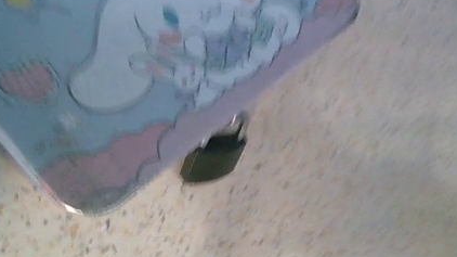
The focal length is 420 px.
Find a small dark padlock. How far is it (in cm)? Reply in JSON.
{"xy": [216, 158], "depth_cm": 22.1}
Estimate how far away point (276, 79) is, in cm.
18.9
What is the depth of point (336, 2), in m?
0.215
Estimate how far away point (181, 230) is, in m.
0.233
